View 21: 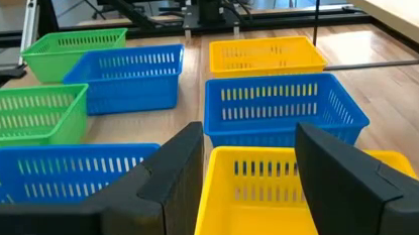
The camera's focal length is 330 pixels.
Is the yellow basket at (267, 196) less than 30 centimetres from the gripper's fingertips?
Yes
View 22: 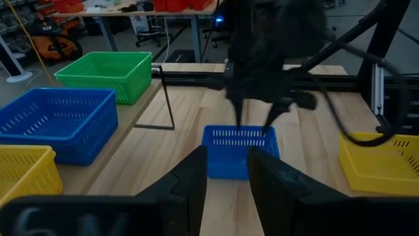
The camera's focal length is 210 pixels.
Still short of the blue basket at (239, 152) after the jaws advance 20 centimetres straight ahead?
Yes
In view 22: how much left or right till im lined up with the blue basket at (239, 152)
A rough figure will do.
5 centimetres right, more or less.
